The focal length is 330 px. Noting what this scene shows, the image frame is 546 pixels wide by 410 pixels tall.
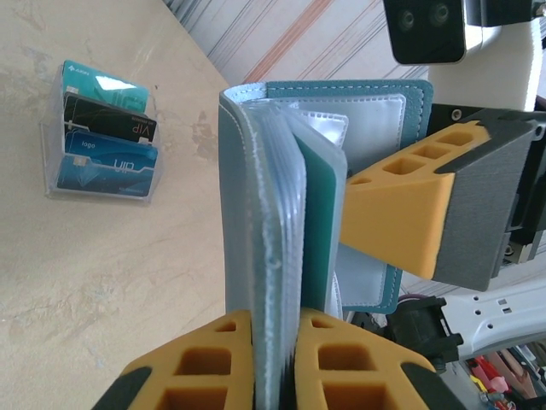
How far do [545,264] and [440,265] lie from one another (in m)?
0.72

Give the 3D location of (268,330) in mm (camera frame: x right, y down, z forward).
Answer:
(0, 24, 62)

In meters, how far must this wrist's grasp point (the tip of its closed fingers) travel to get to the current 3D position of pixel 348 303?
0.06

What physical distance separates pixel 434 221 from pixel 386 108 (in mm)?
43

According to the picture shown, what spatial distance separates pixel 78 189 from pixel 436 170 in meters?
0.33

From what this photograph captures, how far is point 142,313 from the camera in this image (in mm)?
313

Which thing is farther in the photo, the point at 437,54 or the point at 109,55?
the point at 109,55

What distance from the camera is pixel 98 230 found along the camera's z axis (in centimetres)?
32.9

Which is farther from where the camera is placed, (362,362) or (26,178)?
(26,178)

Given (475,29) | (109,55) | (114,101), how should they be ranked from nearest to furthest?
(475,29) < (114,101) < (109,55)

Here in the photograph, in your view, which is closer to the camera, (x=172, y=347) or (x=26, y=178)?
(x=172, y=347)

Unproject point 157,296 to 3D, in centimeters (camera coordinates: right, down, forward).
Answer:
(-11.3, 9.5, 33.4)

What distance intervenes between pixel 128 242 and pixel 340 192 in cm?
31.4

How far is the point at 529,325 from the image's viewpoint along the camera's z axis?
373 mm

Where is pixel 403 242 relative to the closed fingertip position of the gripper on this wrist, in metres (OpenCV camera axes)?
(0.041, -0.022, 0.011)

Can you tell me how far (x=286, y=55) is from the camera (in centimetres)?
71.2

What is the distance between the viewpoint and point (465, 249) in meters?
0.11

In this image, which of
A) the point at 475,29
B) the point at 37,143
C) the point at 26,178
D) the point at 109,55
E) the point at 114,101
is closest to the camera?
the point at 475,29

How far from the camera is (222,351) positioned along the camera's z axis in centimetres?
6.9

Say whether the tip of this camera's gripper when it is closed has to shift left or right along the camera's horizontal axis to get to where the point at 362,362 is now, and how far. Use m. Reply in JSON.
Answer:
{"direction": "right", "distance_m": 0.018}

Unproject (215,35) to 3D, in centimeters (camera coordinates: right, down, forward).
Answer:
(-12.5, -38.5, 76.1)

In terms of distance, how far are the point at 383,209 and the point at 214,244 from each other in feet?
1.13

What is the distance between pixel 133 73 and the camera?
1.655 ft

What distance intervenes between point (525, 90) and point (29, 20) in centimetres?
52.7

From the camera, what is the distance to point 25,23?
40.9cm

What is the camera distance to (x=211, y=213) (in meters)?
0.46

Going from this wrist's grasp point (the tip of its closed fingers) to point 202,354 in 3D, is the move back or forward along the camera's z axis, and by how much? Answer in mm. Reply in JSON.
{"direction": "back", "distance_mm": 23}
